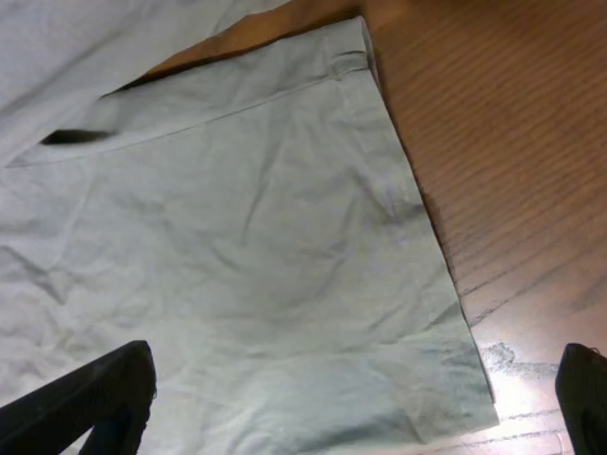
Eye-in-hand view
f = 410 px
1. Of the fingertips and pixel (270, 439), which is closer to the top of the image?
the fingertips
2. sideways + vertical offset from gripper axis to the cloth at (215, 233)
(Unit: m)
left: 0.085 m, down: 0.036 m
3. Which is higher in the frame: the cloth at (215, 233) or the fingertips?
the cloth at (215, 233)
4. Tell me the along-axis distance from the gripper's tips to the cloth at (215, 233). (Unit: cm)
15.1 cm
